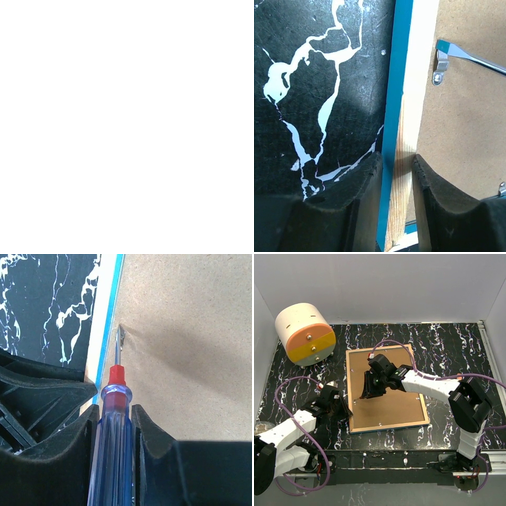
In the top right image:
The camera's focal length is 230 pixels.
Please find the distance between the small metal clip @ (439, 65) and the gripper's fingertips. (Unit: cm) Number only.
6.3
